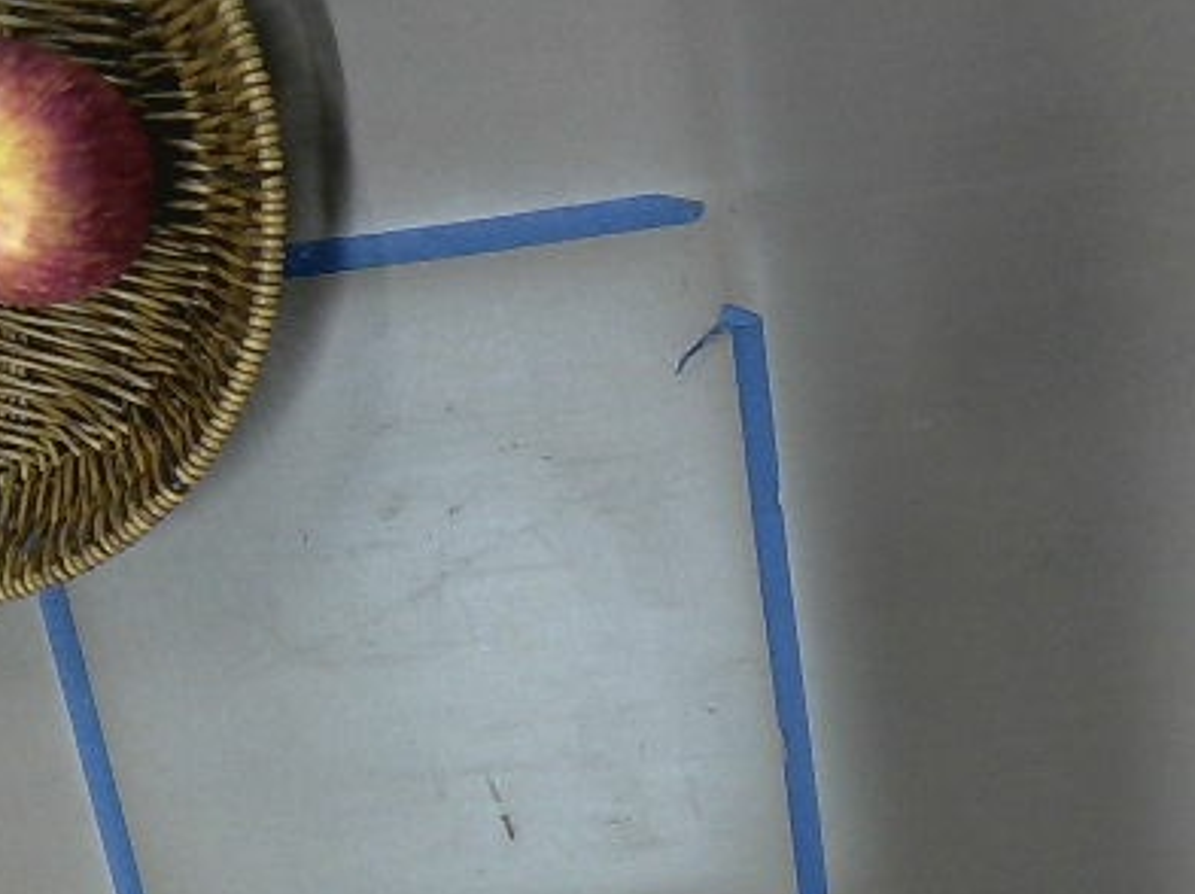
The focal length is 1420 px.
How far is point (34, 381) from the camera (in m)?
0.439
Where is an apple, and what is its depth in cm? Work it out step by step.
Position in the image: (10, 153)
Endpoints: (12, 41), (12, 305)
Span in pixels = 305 - 41 = 264 px
Real span: about 6.8 cm
Distance from the camera = focal length * real span / span in pixels = 1420 * 6.8 / 264 = 36.6 cm
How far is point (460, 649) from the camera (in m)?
0.467
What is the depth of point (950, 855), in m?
0.483
